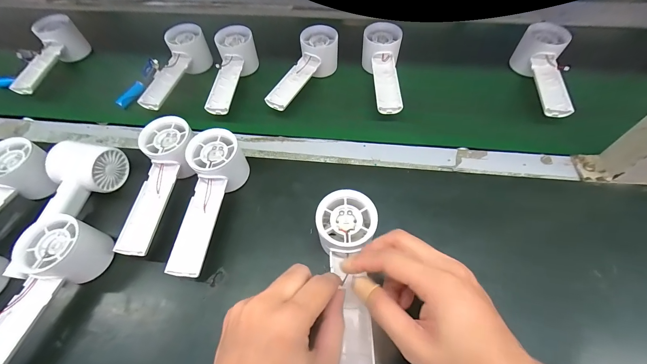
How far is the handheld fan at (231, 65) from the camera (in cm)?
42.4
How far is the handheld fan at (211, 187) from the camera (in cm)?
30.7
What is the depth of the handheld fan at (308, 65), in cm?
41.8
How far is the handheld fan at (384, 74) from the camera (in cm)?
41.4
